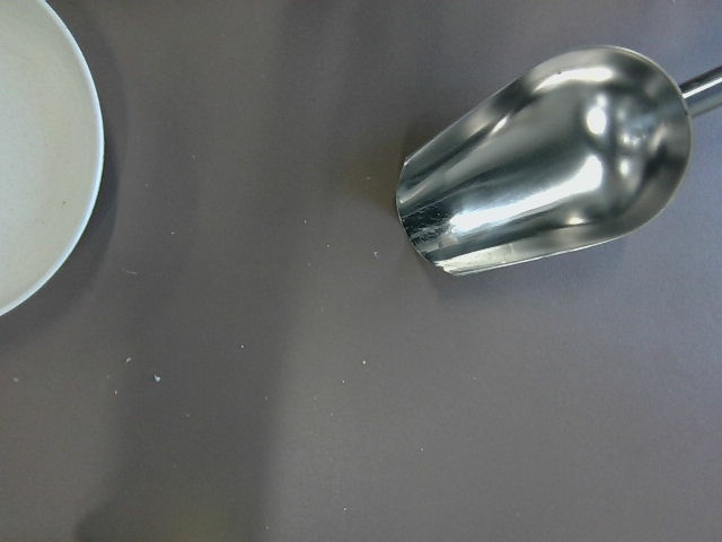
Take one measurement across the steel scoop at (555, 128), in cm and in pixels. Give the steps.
Physical size ≈ 9.9 cm
Endpoints: (535, 66), (594, 244)
Apparent size = √((594 - 535)² + (244 - 66)²) = 188 px
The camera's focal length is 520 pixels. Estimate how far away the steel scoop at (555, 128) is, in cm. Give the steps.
Depth = focal length × physical size / apparent size = 520 × 9.9 / 188 = 27.4 cm
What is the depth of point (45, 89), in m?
0.288
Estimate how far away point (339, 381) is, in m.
0.302
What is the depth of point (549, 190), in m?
0.279
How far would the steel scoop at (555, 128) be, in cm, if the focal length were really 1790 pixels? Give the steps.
Depth = focal length × physical size / apparent size = 1790 × 9.9 / 188 = 94.3 cm
